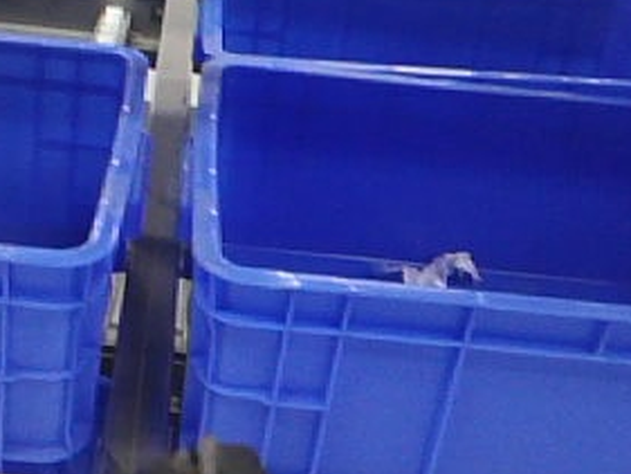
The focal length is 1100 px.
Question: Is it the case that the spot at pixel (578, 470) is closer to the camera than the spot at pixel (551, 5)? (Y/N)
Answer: Y.

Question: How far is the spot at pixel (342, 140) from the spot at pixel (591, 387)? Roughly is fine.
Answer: 31 centimetres.

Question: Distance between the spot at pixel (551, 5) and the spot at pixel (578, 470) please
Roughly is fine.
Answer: 60 centimetres.

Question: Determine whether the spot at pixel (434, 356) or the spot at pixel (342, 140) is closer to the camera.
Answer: The spot at pixel (434, 356).

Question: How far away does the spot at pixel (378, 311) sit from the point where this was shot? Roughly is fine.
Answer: 56 centimetres.

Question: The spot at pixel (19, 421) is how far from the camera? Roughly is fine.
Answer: 59 centimetres.

